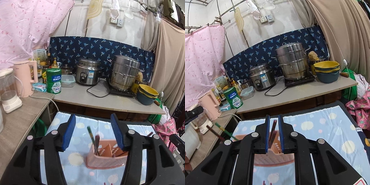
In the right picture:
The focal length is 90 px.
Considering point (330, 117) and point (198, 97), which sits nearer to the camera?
point (330, 117)

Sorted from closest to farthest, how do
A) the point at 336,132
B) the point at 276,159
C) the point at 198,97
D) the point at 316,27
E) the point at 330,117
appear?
the point at 276,159 → the point at 336,132 → the point at 330,117 → the point at 198,97 → the point at 316,27

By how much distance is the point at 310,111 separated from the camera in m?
0.47

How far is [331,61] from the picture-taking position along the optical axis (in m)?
0.67

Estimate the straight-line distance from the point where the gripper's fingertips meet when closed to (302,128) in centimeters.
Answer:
31.5

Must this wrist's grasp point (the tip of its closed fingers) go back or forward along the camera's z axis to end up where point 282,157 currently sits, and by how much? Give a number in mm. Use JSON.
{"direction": "forward", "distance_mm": 93}

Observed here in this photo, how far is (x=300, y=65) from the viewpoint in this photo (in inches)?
27.94

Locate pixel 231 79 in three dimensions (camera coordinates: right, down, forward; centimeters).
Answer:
(-70.4, -20.6, 120.4)

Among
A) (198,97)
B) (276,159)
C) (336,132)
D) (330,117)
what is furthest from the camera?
(198,97)

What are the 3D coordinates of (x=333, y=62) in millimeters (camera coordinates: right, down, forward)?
(505, -274, 647)

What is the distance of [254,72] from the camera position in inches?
33.95

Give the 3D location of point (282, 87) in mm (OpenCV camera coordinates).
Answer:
(45, -42, 835)

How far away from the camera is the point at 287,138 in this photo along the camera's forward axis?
0.07m

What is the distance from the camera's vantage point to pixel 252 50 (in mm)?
1001

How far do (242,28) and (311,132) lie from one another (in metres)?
1.15

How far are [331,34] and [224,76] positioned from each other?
1.54 metres

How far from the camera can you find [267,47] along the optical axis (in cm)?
97.8

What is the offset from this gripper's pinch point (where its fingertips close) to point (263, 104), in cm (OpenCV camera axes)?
(-10.1, 5.2, 53.5)

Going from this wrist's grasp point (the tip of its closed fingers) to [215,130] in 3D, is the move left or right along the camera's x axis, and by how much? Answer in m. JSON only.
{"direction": "left", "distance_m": 0.437}

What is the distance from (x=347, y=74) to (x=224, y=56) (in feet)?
5.28

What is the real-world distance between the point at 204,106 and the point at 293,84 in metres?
0.80

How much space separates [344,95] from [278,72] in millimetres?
835

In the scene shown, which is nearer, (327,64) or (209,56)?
(327,64)

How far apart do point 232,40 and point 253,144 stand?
142.5cm

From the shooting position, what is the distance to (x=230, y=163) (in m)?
0.04

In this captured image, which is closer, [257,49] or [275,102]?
[275,102]

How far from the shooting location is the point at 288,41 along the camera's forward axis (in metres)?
0.93
